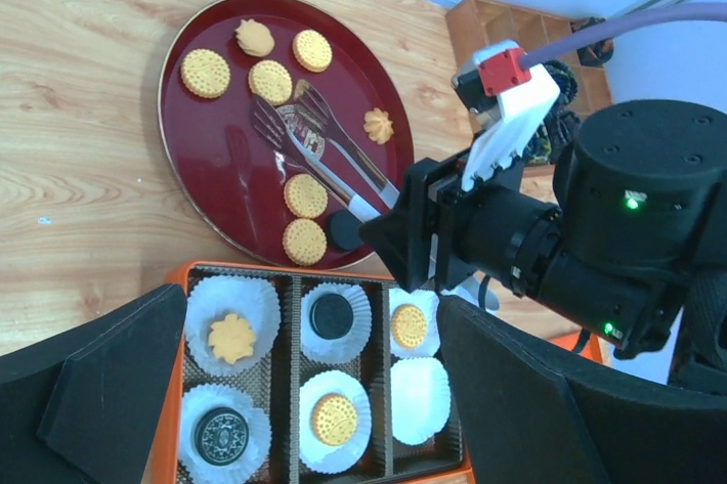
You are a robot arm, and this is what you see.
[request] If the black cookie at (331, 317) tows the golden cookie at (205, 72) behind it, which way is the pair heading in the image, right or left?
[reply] Right
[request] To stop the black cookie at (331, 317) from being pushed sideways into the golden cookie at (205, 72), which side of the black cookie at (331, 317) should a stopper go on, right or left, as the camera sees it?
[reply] Left
